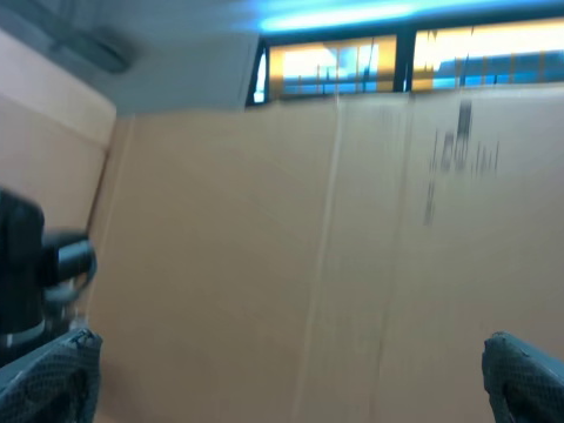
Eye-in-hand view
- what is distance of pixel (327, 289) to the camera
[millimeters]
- 706 mm
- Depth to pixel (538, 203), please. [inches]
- 22 in
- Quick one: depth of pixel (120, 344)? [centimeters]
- 93 cm
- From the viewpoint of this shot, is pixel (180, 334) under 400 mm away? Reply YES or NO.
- NO
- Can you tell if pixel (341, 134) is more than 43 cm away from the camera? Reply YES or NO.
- YES
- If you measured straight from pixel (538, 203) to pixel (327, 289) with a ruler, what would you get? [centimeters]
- 38 cm
